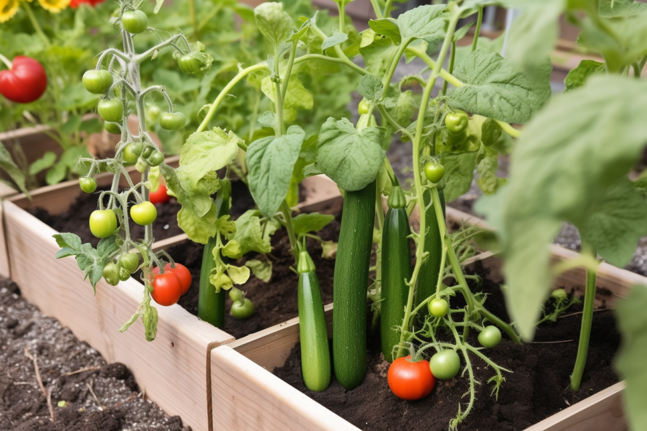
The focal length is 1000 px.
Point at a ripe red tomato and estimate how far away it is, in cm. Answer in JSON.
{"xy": [410, 378], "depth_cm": 108.6}
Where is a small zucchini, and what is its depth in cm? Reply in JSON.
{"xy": [352, 288], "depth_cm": 114.1}
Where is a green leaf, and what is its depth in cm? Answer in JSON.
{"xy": [500, 88], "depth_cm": 104.5}
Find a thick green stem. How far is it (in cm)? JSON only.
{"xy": [585, 322], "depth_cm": 109.8}
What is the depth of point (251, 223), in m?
1.261
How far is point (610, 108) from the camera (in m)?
0.727
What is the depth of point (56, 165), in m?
1.789
